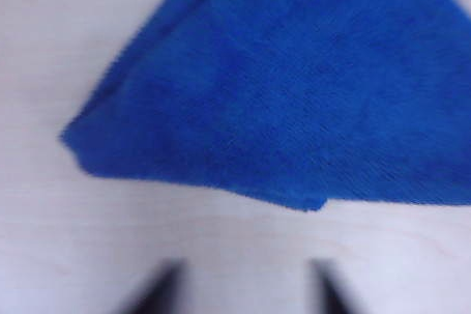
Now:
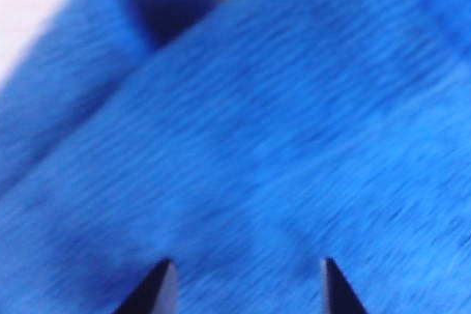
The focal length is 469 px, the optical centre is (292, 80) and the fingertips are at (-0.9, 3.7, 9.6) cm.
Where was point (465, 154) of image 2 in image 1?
[397, 7]
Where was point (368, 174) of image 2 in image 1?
[351, 14]
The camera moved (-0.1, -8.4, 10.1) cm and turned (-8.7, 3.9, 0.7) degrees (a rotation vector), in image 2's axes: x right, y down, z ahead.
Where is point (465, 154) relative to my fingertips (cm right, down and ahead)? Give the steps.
Match in image 1: (397, 7)
Lens distortion: small
Without the rotation = (397, 7) rotated by (8.7, -3.9, -0.7) degrees = (366, -68)
Parallax in y = -68 - 154 = -222 px
Pixels from centre = -68 - 80 = -148 px
Depth = (focal length * move down - pixels from centre * move ahead) / parallax = (469 * (-8.4) - (-148) * 10.1) / (-222) = (-3939.6 - (-1494.8)) / (-222) = -2444.8 / (-222) = 11.0 cm
Right of the camera = (x - centre x) * depth / focal length = (465 - 292) * 11.0 / 469 = 4.1 cm
Down from the camera = (y - centre y) * depth / focal length = (154 - 80) * 11.0 / 469 = 1.7 cm
From the fingertips = (right, down, depth) - fingertips = (4.1, 1.7, 11.0) - (-0.9, 3.7, 9.6) = (5.0, -2.0, 1.4) cm
Is that point where the fingertips would close? no
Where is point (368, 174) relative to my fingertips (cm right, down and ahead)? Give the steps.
Match in image 1: (351, 14)
Lens distortion: small
Without the rotation = (351, 14) rotated by (8.7, -3.9, -0.7) degrees = (319, -61)
Parallax in y = -61 - 174 = -235 px
Pixels from centre = -61 - 80 = -141 px
Depth = (focal length * move down - pixels from centre * move ahead) / parallax = (469 * (-8.4) - (-141) * 10.1) / (-235) = (-3939.6 - (-1424.1)) / (-235) = -2515.5 / (-235) = 10.7 cm
Right of the camera = (x - centre x) * depth / focal length = (368 - 292) * 10.7 / 469 = 1.7 cm
Down from the camera = (y - centre y) * depth / focal length = (174 - 80) * 10.7 / 469 = 2.1 cm
From the fingertips = (right, down, depth) - fingertips = (1.7, 2.1, 10.7) - (-0.9, 3.7, 9.6) = (2.6, -1.6, 1.1) cm
Is that point where the fingertips would close? no
